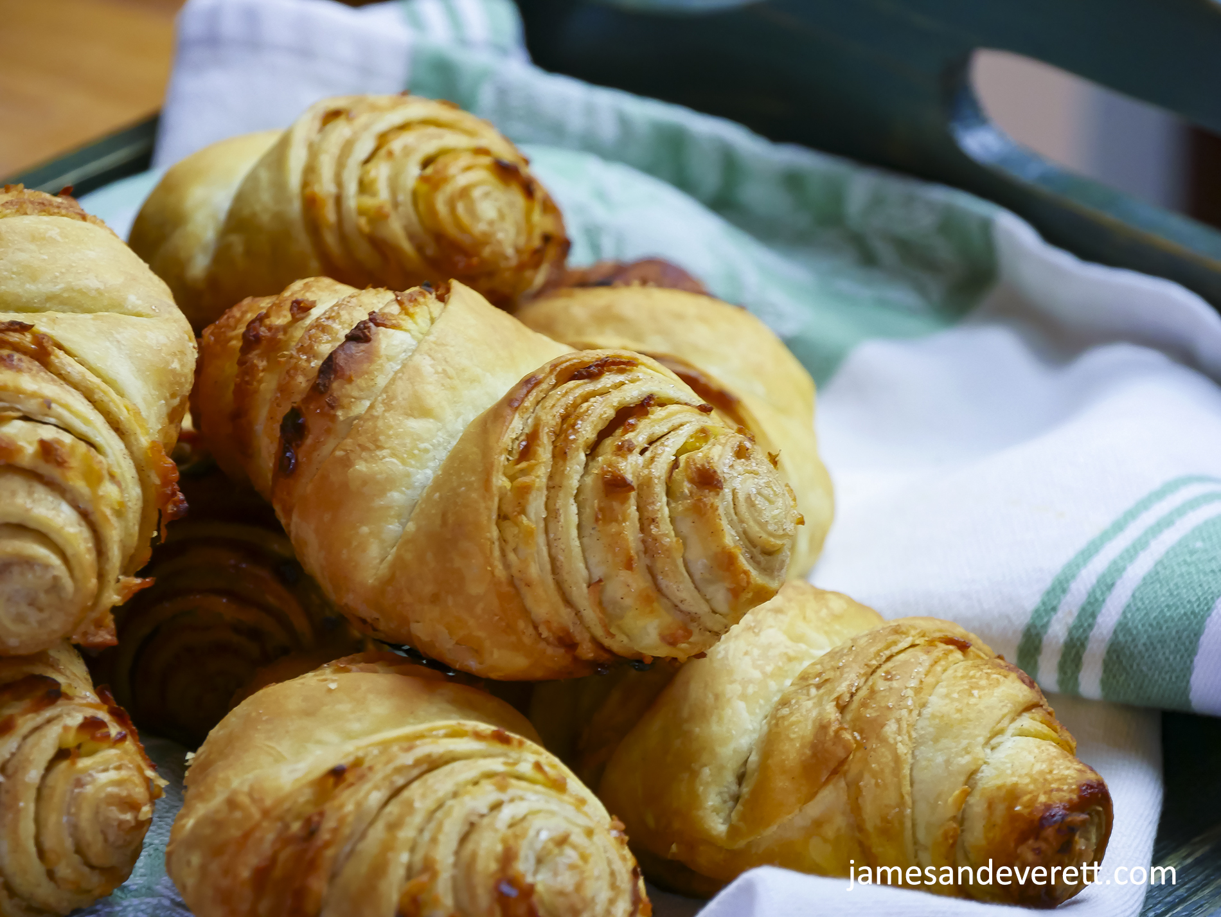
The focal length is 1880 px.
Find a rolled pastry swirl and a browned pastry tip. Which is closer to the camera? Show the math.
Rolled pastry swirl: at (493, 479), depth ≈ 29.7 cm
Browned pastry tip: at (355, 207), depth ≈ 36.1 cm
Comparison: 29.7 < 36.1
Closer: rolled pastry swirl
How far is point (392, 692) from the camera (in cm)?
29.6
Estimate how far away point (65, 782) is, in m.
0.286
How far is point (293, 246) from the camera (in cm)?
36.4
